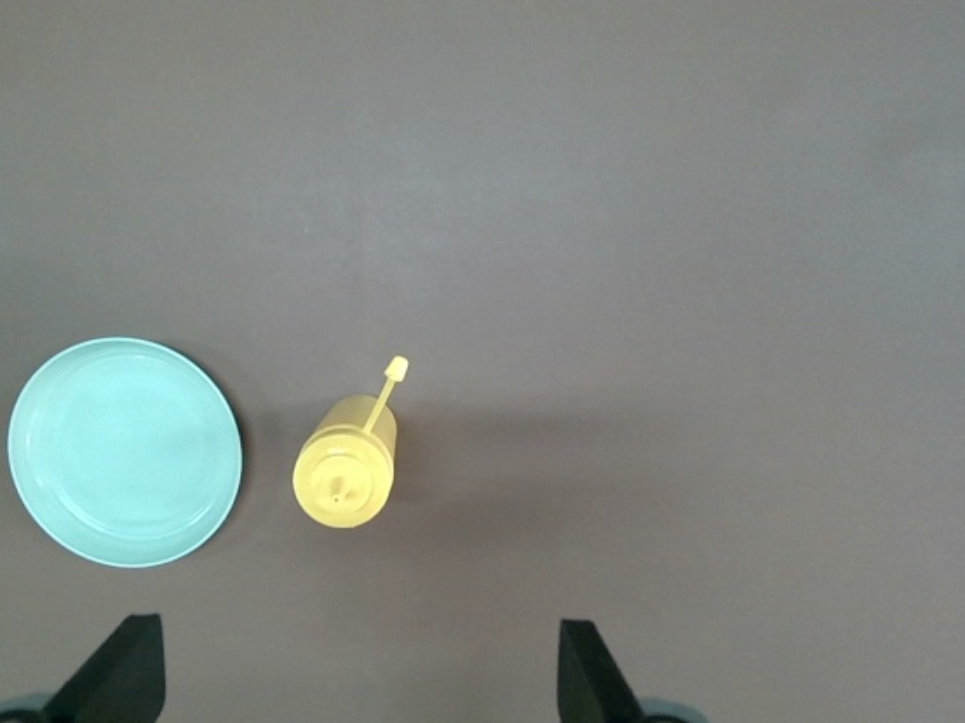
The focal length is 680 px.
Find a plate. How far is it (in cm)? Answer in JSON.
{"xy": [122, 432], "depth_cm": 57.9}
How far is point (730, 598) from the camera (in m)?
0.60
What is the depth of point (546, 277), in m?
0.56
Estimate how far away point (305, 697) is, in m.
0.62
